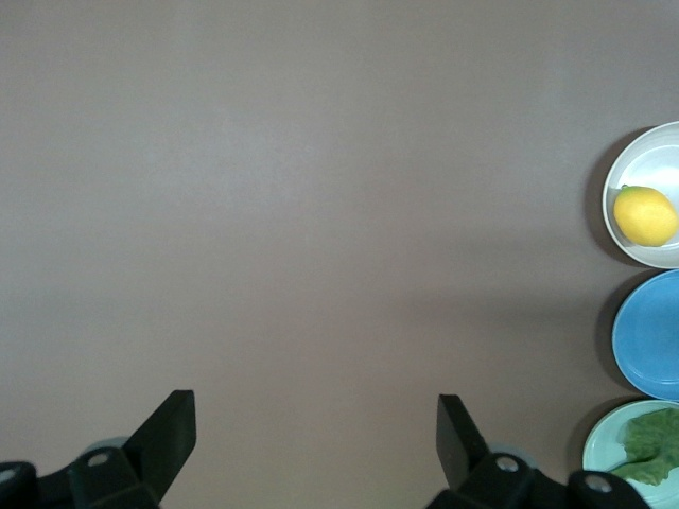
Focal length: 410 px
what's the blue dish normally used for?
holding or serving food

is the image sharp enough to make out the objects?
yes, reasonably sharp

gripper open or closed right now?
open

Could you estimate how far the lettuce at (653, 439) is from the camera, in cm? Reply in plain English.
Approximately 61 cm.

